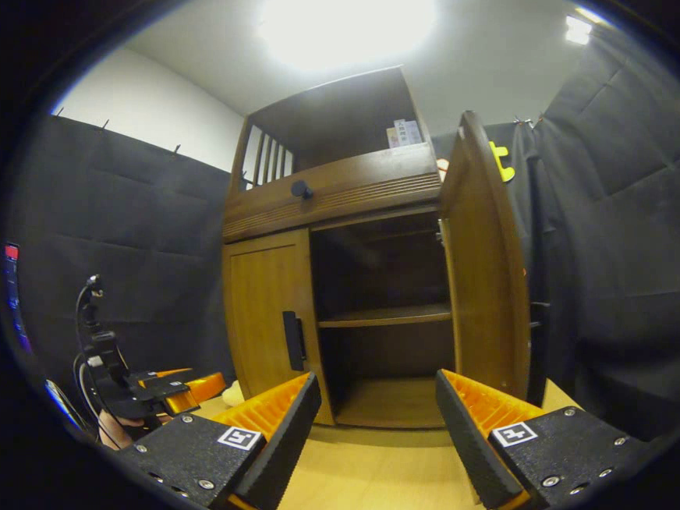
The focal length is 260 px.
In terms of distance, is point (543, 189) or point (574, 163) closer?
point (574, 163)

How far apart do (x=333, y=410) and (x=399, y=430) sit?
163 mm

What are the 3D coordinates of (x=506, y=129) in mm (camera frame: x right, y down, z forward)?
(849, -779, 950)

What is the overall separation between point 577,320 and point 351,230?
896mm

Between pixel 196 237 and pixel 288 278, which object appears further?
pixel 196 237

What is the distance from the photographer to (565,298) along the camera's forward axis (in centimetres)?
65.5

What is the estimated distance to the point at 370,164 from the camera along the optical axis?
1.407 feet

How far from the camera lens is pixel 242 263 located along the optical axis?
51.5cm

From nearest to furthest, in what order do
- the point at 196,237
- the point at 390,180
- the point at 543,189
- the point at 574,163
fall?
1. the point at 390,180
2. the point at 574,163
3. the point at 543,189
4. the point at 196,237

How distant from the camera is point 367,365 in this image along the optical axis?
725mm

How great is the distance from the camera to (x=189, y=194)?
115.0 centimetres

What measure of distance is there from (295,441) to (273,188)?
50.6 centimetres

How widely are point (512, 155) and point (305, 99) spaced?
99.6 cm

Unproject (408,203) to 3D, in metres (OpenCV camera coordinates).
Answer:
(0.111, -0.099, 0.394)

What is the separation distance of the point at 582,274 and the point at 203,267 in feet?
5.399

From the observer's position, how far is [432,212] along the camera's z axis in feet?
1.323

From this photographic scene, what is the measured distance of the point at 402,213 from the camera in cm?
40.8

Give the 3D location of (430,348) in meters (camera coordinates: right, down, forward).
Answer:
(0.263, 0.319, 0.657)

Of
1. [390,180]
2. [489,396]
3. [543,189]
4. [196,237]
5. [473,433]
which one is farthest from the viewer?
[196,237]

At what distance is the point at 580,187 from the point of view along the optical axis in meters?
0.559

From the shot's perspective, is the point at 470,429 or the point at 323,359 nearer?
the point at 470,429

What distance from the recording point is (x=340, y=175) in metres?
0.447

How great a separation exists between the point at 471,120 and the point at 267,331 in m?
0.502
